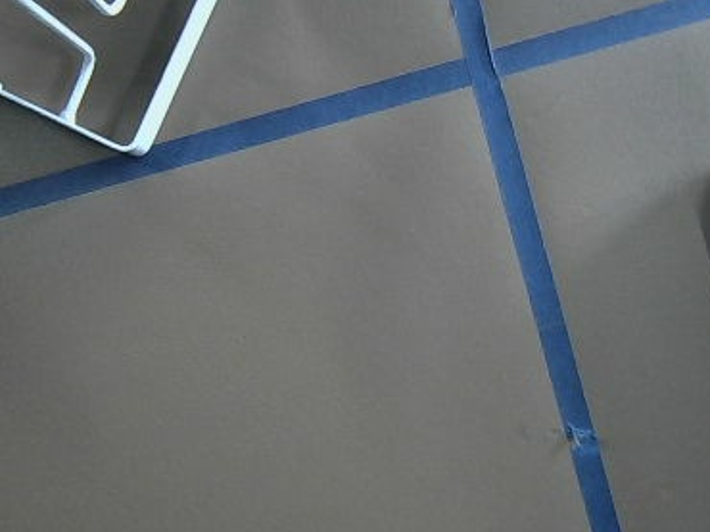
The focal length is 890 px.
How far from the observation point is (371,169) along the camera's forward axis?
0.31m

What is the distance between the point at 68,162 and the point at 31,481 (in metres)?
0.11

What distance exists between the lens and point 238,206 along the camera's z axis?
31.7 centimetres

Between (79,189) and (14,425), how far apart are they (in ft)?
0.28

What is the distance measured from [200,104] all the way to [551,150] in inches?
4.85

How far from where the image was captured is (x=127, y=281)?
0.32 meters

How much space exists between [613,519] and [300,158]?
16.7 cm

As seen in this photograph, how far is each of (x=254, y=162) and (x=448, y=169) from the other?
0.222ft

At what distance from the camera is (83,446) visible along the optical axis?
318 millimetres

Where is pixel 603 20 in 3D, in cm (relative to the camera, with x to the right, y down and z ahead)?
(8.6, -8.5, 30.8)

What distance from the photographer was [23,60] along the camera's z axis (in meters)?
0.32

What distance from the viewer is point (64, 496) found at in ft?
1.04

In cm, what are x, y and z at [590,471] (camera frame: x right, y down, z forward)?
(8.2, 7.2, 30.5)

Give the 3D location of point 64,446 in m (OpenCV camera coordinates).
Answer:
(-0.103, 0.064, 0.318)

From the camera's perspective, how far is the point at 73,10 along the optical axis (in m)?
0.32

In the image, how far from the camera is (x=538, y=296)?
0.31m

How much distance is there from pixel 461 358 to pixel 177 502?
0.11 metres

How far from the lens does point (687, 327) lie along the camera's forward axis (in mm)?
304
